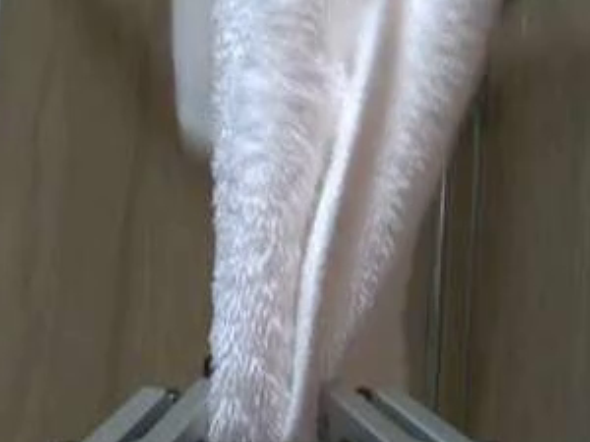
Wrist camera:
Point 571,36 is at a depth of 39.3 inches.
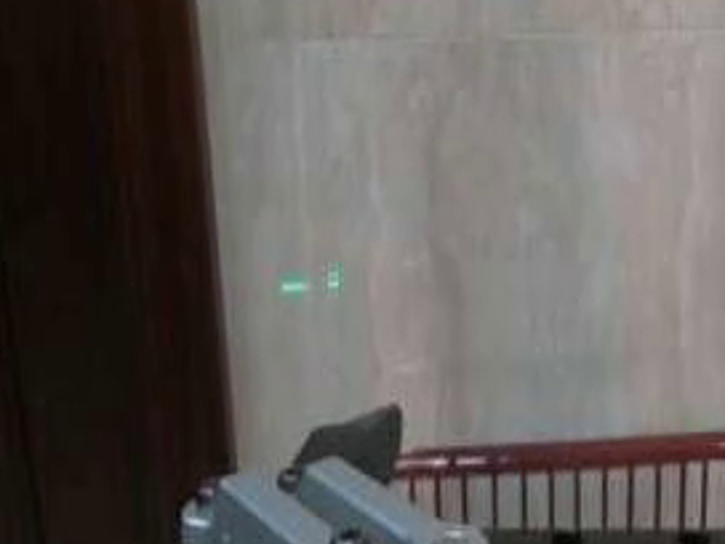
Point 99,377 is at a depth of 28.8 inches.
